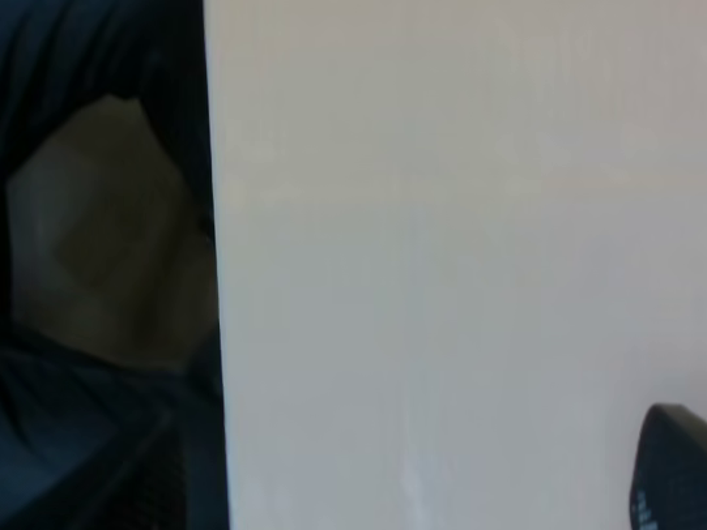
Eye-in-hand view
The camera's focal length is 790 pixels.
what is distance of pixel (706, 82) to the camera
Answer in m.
0.315 m
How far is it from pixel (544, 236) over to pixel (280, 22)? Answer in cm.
15.6 cm
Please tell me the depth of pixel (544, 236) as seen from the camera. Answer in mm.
332 mm
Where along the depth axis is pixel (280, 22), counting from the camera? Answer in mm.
368 mm
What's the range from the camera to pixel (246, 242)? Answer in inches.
14.5 in
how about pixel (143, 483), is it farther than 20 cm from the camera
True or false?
False
